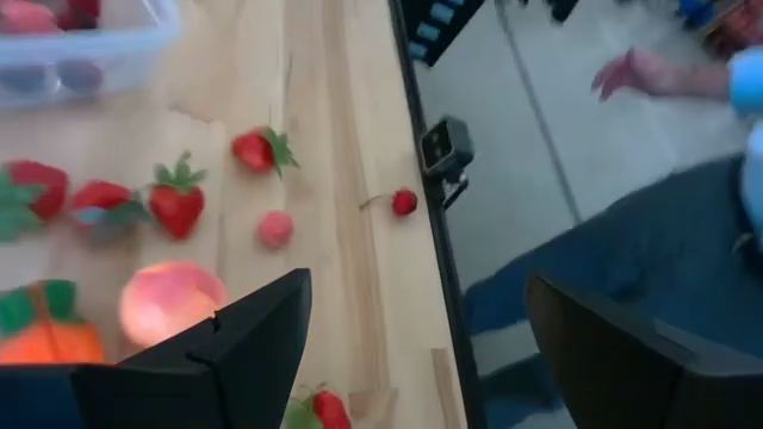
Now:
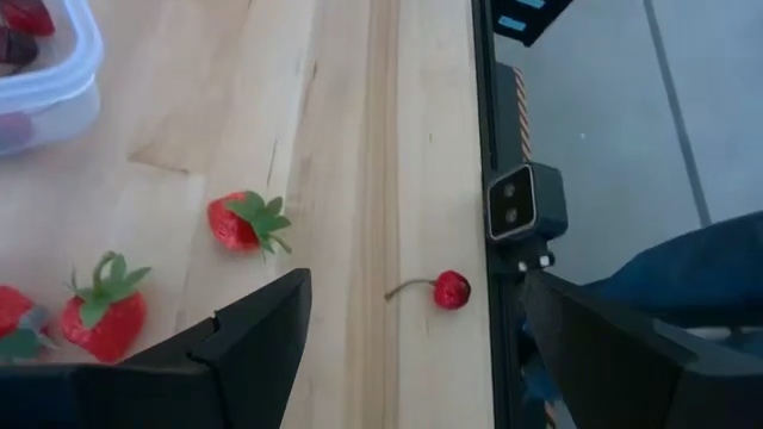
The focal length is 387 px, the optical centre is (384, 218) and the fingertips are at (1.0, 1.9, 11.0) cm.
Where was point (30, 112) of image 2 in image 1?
[99, 66]
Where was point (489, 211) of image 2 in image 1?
[422, 154]
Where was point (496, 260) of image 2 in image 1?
[430, 188]
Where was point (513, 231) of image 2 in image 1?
[440, 161]
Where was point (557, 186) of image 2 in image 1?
[464, 131]
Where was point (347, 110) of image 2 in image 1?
[316, 88]
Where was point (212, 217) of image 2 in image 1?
[238, 147]
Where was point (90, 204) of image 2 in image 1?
[143, 137]
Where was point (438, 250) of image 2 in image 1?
[391, 183]
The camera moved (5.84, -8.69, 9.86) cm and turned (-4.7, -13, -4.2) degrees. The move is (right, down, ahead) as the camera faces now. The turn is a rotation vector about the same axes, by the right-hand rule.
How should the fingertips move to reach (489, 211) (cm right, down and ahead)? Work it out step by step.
Match in image 1: (422, 154)
Lens distortion: small
With the camera's turn undone = (422, 154) rotated by (4.7, 13, 4.2) degrees = (522, 123)
Parallax in y = 123 - 211 = -88 px
Pixels from centre = 123 - 218 = -95 px
Depth = (focal length * move down - pixels from centre * move ahead) / parallax = (387 * (-8.69) - (-95) * 9.86) / (-88) = (-3363.03 - (-936.7)) / (-88) = -2426.33 / (-88) = 27.6 cm
Right of the camera = (x - centre x) * depth / focal length = (489 - 384) * 27.6 / 387 = 7.5 cm
Down from the camera = (y - centre y) * depth / focal length = (211 - 218) * 27.6 / 387 = -0.5 cm
Offset = (right, down, depth) - fingertips = (7.5, -0.5, 27.6) - (1.0, 1.9, 11.0) = (6.5, -2.4, 16.6) cm
Would the fingertips close on that exact spot? no
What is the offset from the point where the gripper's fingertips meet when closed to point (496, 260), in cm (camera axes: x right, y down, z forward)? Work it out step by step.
Match in image 1: (430, 188)
Lens distortion: small
With the camera's turn undone = (430, 188) rotated by (4.7, 13, 4.2) degrees = (528, 160)
Parallax in y = 160 - 260 = -100 px
Pixels from centre = 160 - 218 = -58 px
Depth = (focal length * move down - pixels from centre * move ahead) / parallax = (387 * (-8.69) - (-58) * 9.86) / (-100) = (-3363.03 - (-571.88)) / (-100) = -2791.15 / (-100) = 27.9 cm
Right of the camera = (x - centre x) * depth / focal length = (496 - 384) * 27.9 / 387 = 8.1 cm
Down from the camera = (y - centre y) * depth / focal length = (260 - 218) * 27.9 / 387 = 3.0 cm
Offset = (right, down, depth) - fingertips = (8.1, 3.0, 27.9) - (1.0, 1.9, 11.0) = (7.1, 1.1, 16.9) cm
Would the fingertips close on that exact spot? no
